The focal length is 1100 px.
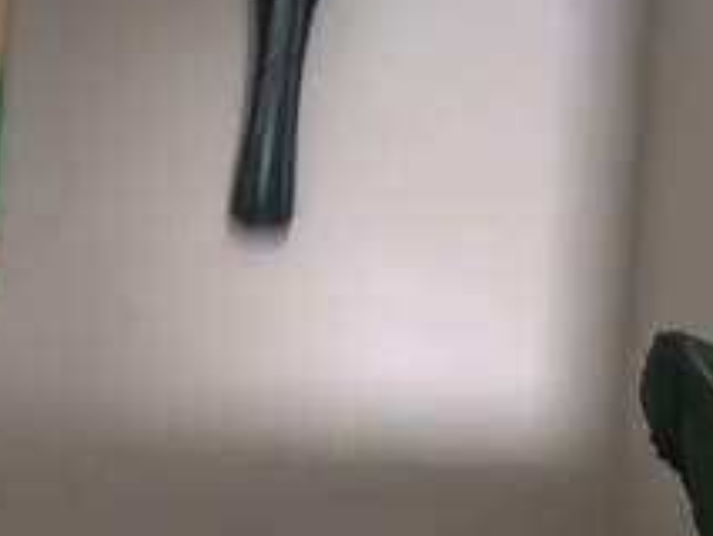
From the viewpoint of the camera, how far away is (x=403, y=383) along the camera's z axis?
0.422 meters

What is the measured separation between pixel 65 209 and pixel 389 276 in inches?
4.92

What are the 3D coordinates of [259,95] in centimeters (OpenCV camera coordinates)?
(-3.7, -6.3, 41.4)

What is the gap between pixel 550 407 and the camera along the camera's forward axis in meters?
0.429

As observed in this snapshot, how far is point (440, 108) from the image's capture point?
1.413ft

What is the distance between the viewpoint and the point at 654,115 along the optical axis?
42.3 cm

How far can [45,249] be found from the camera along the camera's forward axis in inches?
15.96

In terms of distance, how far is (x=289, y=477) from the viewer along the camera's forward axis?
41.3 centimetres

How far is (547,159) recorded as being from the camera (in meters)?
0.435

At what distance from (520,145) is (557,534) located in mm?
147

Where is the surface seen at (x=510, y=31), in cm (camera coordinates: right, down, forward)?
(5.4, -8.6, 43.2)

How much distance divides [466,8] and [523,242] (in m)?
0.089

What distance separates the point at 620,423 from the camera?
16.86 inches

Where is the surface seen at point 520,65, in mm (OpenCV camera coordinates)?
(58, -74, 434)

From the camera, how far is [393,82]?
42.8cm

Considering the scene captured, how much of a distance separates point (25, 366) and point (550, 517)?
206mm

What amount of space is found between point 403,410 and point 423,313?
0.123ft

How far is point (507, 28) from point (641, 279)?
0.343ft
